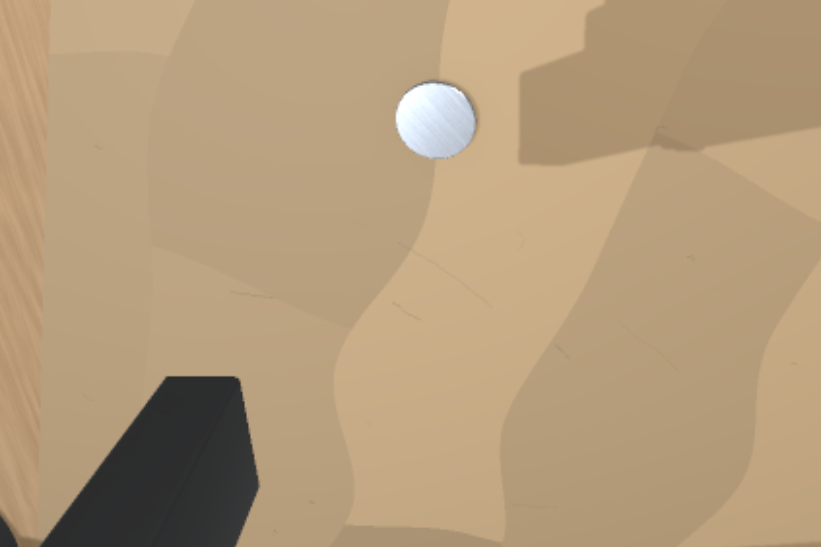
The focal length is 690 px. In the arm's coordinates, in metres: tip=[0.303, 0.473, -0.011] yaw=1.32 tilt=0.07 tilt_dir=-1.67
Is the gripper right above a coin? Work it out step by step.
Coin: pixel (435, 119)
Going straight down, the gripper lands at: (565, 176)
Error right in the image ≈ -0.031 m
Error up in the image ≈ 0.015 m
Image right, in the arm's axes = (cos(yaw), sin(yaw)) = (cos(1.32), sin(1.32)) = (0.248, 0.969)
Image up, in the arm's axes = (-sin(yaw), cos(yaw)) = (-0.969, 0.248)
Move = error right × image right + error up × image up = -0.031 × (0.248, 0.969) + 0.015 × (-0.969, 0.248) = (-0.022, -0.026) m
New position = tip + move = (0.303, 0.473) + (-0.022, -0.026) = (0.281, 0.447) m
Distance to move = √((-0.022)² + (-0.026)²) = 0.034 m
Lined up (within 0.02 m)? 0.034 ≥ 0.02, so no
